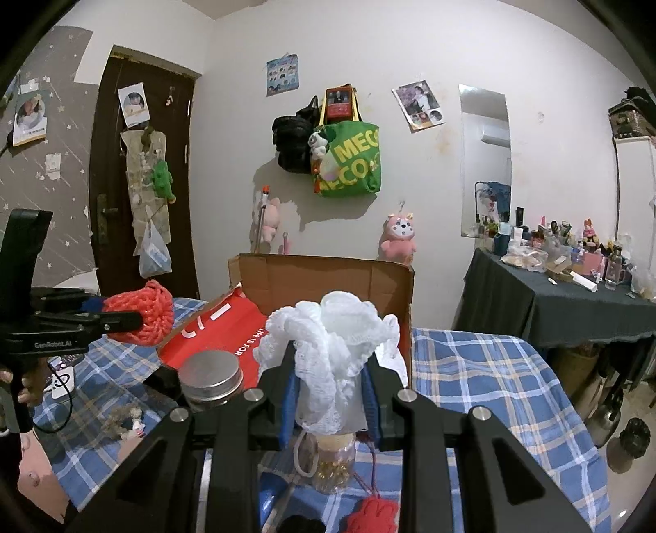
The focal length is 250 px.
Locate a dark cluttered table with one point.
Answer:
(574, 304)

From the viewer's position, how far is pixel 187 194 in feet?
4.830

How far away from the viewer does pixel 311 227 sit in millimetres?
1364

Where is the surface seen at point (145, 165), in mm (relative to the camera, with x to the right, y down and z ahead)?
(-1047, -685, 1037)

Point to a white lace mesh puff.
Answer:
[332, 349]

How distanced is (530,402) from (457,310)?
3.800 ft

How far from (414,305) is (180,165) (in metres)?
1.746

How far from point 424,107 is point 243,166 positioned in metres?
1.084

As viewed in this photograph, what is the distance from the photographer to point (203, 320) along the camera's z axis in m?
0.413

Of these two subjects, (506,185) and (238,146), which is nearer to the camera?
(506,185)

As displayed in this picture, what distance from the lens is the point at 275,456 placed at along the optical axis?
22.1cm

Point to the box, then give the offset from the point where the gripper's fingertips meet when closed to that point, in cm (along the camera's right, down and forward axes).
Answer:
(328, 275), offset (-0.1, -5.4, 33.7)

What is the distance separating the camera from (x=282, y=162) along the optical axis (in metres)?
1.161

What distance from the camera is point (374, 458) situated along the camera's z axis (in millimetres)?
218

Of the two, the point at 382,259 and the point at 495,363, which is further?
the point at 382,259

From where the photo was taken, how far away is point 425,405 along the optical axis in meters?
0.070

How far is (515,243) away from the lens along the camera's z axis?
2.989ft

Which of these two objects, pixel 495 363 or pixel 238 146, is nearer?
pixel 495 363

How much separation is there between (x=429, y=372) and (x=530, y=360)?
0.206 metres

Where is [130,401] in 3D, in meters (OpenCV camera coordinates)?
(-0.289, 0.171, 0.253)
